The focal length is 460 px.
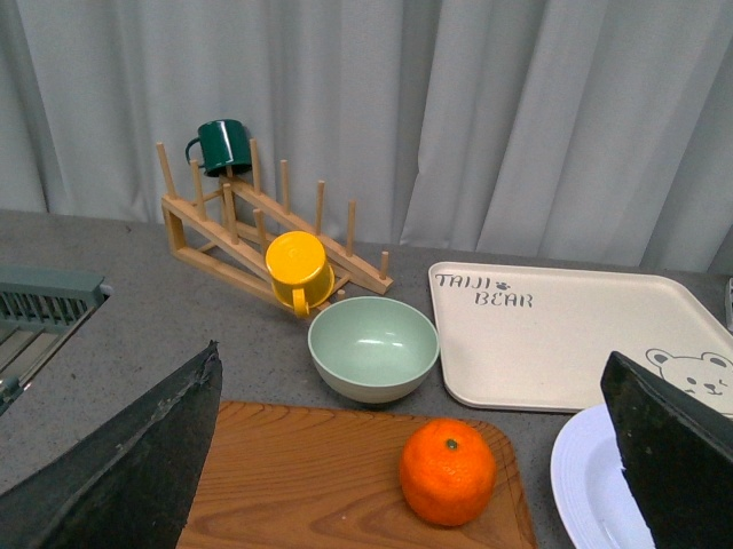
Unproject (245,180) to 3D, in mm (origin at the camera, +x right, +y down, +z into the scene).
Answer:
(-185, -157, 704)

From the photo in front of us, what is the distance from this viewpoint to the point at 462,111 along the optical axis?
62.5 cm

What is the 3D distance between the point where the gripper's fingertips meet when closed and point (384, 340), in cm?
42.7

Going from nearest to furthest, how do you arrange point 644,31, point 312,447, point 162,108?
1. point 312,447
2. point 644,31
3. point 162,108

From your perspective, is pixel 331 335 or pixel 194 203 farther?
pixel 194 203

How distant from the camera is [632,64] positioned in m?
0.585

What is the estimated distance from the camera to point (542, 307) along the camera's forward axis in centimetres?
63.3

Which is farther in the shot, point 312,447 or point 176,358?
point 176,358

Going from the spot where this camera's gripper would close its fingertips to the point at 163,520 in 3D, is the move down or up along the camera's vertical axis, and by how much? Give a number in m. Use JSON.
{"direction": "down", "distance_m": 0.023}

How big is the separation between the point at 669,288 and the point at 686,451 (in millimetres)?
743

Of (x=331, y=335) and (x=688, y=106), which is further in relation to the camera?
(x=688, y=106)

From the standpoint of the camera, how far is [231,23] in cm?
60.7

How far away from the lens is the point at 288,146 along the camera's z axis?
68.9 centimetres

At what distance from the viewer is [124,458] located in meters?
0.067

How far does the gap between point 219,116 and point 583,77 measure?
1.661ft

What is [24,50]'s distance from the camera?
0.642 m

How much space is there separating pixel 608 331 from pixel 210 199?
1.922 ft

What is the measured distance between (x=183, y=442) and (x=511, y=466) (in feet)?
1.284

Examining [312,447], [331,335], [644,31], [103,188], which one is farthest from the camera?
[103,188]

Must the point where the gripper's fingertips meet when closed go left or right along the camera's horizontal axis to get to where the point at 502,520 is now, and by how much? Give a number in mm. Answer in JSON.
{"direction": "right", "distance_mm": 100}

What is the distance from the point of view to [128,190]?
2.462 ft

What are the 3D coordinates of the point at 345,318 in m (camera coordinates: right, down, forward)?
(-0.023, 0.042, 0.516)

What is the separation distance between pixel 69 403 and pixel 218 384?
0.450m

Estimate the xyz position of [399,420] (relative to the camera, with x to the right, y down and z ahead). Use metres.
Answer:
(0.032, 0.134, 0.440)

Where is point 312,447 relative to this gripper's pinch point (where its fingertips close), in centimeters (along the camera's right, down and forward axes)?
(-5.8, 13.1, 30.8)

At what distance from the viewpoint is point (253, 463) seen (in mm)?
394

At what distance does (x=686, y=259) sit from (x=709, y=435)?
82.0cm
